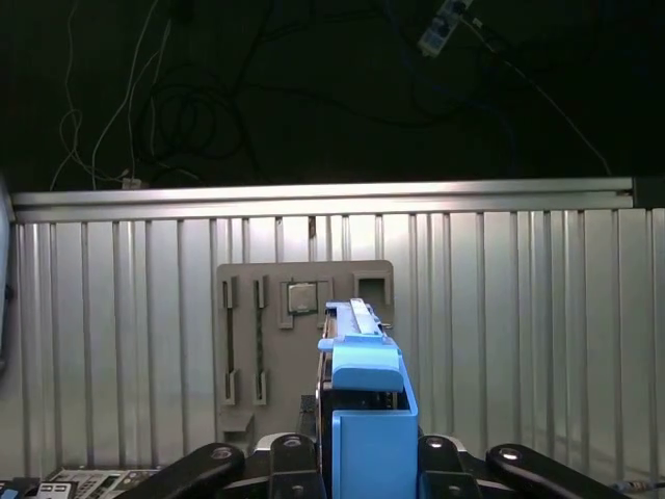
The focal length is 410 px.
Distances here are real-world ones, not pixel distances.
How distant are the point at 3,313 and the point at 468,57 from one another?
53.94 inches

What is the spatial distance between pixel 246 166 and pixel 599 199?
1.063 metres

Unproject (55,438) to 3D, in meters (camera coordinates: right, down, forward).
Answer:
(-0.342, 0.226, 0.501)

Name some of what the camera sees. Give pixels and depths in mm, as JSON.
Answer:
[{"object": "grey fixture plate", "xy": [302, 344], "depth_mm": 482}, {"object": "ribbed metal table", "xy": [499, 333], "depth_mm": 487}, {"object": "disk", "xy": [364, 411], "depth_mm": 105}]

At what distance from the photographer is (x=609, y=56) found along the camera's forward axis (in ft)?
4.294

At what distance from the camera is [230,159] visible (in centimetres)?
133.7

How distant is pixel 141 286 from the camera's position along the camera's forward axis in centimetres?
49.7

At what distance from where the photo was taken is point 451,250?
0.489m

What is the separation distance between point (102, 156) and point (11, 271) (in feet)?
3.257

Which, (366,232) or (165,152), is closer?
(366,232)

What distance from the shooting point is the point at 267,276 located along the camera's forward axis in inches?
18.97

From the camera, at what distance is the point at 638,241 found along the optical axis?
1.580 feet

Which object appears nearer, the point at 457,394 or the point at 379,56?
the point at 457,394

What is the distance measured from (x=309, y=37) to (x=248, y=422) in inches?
48.74

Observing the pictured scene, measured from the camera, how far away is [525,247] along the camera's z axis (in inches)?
19.14

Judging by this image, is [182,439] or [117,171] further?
[117,171]

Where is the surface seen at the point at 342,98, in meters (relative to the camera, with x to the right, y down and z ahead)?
(0.032, -0.506, 1.326)

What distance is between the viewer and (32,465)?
502 millimetres
